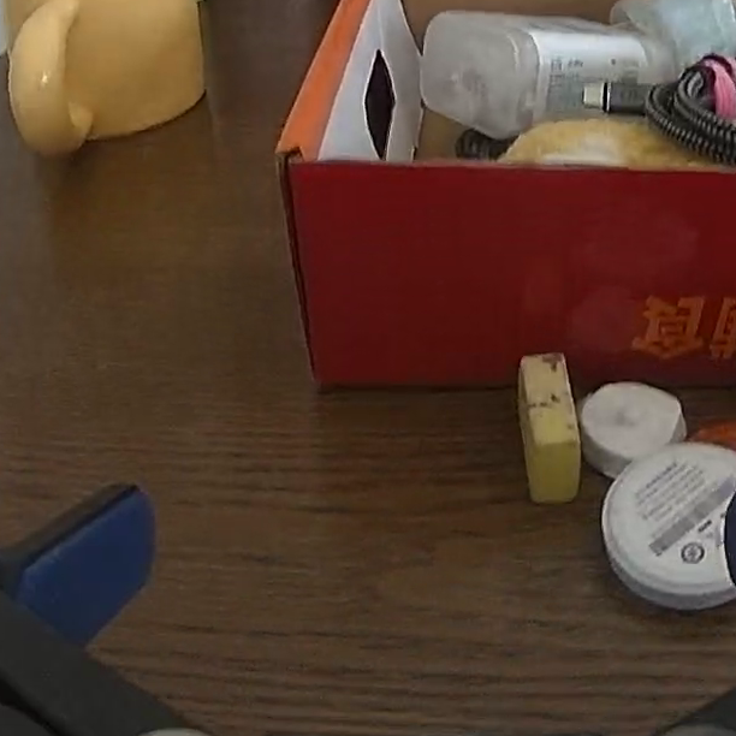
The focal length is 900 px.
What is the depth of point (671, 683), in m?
0.168
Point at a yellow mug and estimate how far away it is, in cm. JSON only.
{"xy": [105, 46], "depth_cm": 36.7}
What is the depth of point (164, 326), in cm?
27.4
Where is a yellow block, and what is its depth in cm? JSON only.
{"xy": [550, 443], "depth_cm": 20.1}
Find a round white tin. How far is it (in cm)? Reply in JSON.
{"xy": [676, 539], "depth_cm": 18.5}
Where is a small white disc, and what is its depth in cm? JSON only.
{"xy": [634, 425], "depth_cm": 21.8}
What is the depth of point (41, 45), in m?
0.327
